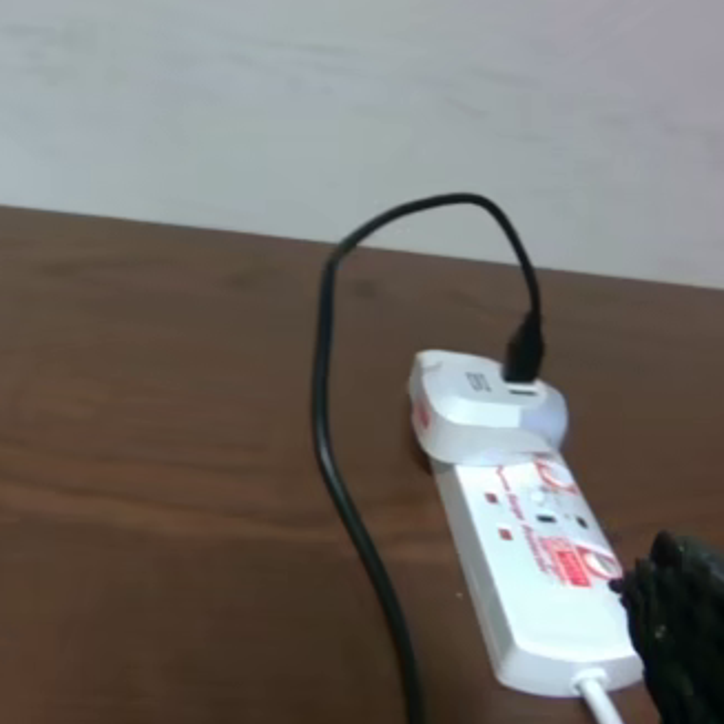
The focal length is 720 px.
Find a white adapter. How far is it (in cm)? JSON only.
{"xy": [492, 423], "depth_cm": 33.8}
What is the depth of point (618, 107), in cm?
56.8
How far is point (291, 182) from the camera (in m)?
0.60
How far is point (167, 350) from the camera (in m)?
0.46
